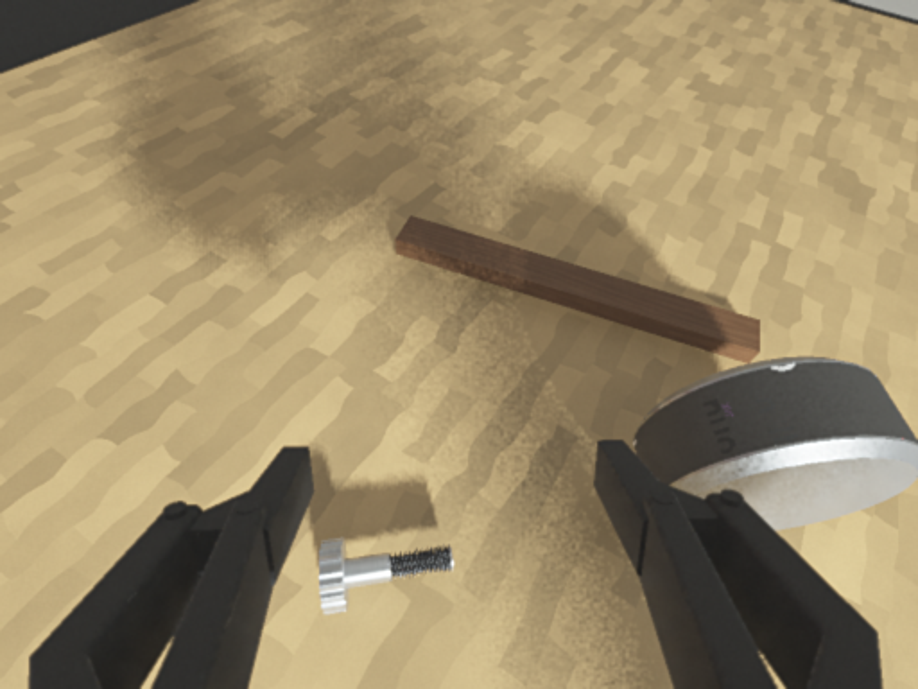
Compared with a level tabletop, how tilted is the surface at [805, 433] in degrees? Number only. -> 19
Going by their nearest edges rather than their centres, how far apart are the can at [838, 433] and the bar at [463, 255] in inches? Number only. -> 2.1
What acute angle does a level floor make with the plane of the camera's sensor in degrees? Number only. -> 36
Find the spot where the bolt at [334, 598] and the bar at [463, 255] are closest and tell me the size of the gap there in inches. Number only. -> 5.6
